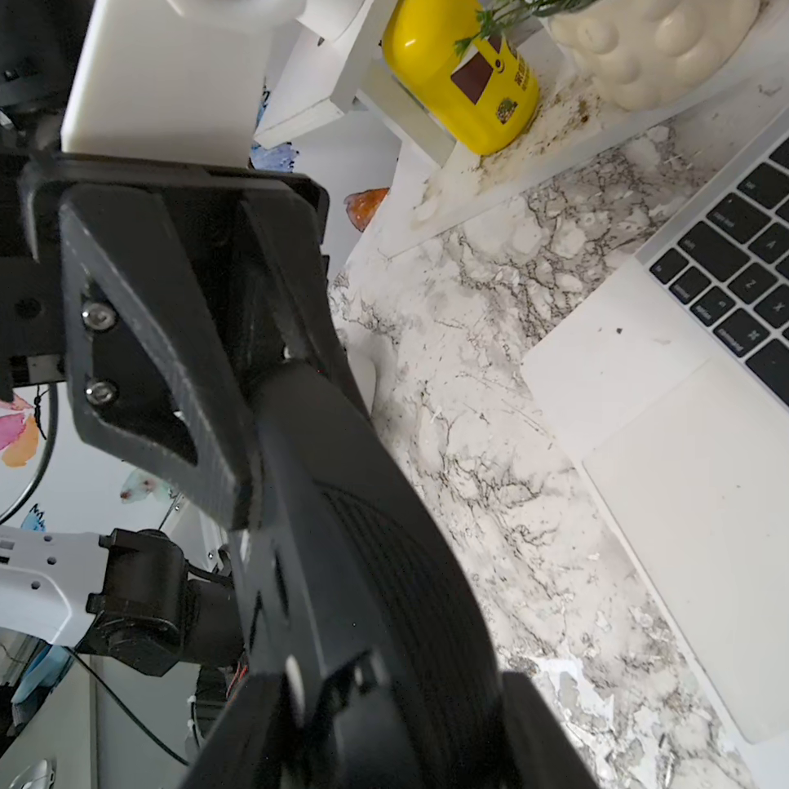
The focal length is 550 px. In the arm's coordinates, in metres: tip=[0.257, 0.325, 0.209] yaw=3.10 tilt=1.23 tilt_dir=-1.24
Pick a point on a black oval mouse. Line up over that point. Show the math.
Black oval mouse: pixel (372, 556)
Where the gripper would land: (753, 766)
Offset right in the picture ≈ 0.021 m, after correcting for the viewing angle (in raw pixels, the point is left of the landing spot)
Offset up in the picture ≈ 0.015 m
Picture right, in the arm's axes = (cos(yaw), sin(yaw)) = (cos(3.10), sin(3.10)) = (-0.999, 0.042)
Picture up, in the arm's axes = (-sin(yaw), cos(yaw)) = (-0.042, -0.999)
Move = offset right × picture right + offset up × picture up = 0.021 × (-0.999, 0.042) + 0.015 × (-0.042, -0.999) = (-0.022, -0.014) m
New position = tip + move = (0.257, 0.325) + (-0.022, -0.014) = (0.235, 0.311) m
Distance to move = √((-0.022)² + (-0.014)²) = 0.026 m
Lined up before moving (within 0.02 m)? 0.026 ≥ 0.02, so no
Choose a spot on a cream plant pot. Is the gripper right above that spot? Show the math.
Cream plant pot: pixel (653, 29)
Where the gripper would land: (753, 766)
Offset right in the picture ≈ 0.082 m, after correcting for the viewing angle (in raw pixels, the point is left of the landing spot)
Offset up in the picture ≈ 0.313 m
Picture right, in the arm's axes = (cos(yaw), sin(yaw)) = (cos(3.10), sin(3.10)) = (-0.999, 0.042)
Picture up, in the arm's axes = (-sin(yaw), cos(yaw)) = (-0.042, -0.999)
Move = offset right × picture right + offset up × picture up = 0.082 × (-0.999, 0.042) + 0.313 × (-0.042, -0.999) = (-0.095, -0.309) m
New position = tip + move = (0.257, 0.325) + (-0.095, -0.309) = (0.162, 0.016) m
Distance to move = √((-0.095)² + (-0.309)²) = 0.323 m
Lined up (within 0.02 m)? 0.323 ≥ 0.02, so no
